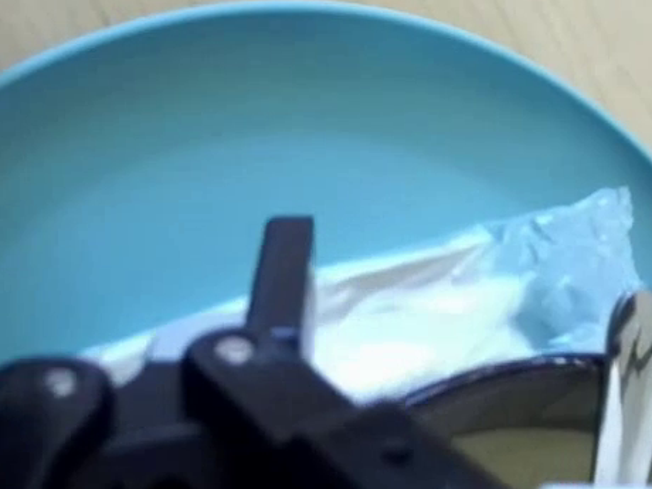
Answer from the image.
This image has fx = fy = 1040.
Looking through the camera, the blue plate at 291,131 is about twenty-four centimetres away.
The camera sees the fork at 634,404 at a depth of nineteen centimetres.
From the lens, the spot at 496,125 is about twenty-six centimetres away.
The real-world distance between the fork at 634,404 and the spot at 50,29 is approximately fourteen centimetres.
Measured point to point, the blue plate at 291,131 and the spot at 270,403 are fourteen centimetres apart.
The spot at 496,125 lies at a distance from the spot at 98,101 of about ten centimetres.
